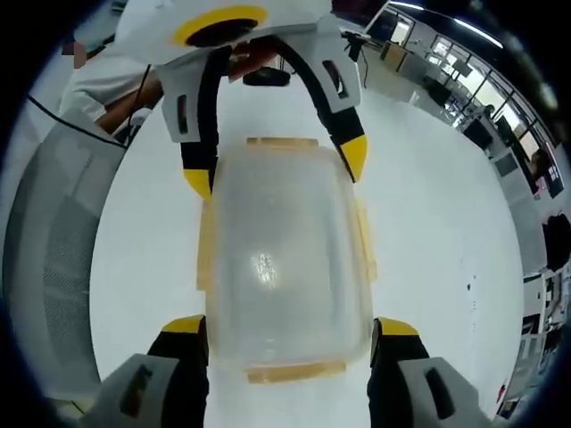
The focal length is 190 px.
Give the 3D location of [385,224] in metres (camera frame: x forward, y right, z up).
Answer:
(0.211, 0.124, 0.005)

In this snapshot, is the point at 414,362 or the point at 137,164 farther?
the point at 137,164

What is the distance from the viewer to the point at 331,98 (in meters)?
0.085

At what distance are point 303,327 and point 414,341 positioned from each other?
82 millimetres

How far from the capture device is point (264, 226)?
15.1 cm

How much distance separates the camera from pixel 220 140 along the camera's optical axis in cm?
23.5

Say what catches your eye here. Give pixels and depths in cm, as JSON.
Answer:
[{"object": "container", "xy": [284, 263], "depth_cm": 14.4}]

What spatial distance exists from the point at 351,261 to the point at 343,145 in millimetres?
90

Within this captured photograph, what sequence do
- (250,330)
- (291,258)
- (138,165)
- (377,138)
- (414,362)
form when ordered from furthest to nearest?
(377,138) > (138,165) > (291,258) > (250,330) > (414,362)

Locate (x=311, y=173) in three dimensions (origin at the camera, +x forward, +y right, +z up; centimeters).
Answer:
(16.7, 2.3, 5.1)

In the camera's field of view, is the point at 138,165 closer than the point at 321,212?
No

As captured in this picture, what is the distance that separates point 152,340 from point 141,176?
0.217 metres

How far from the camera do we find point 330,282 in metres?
0.140

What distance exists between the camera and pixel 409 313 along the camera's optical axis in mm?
174

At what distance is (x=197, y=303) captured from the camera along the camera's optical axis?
16.0cm

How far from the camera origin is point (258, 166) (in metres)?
0.161

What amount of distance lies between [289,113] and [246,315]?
293mm

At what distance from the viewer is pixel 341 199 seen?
16.4 cm
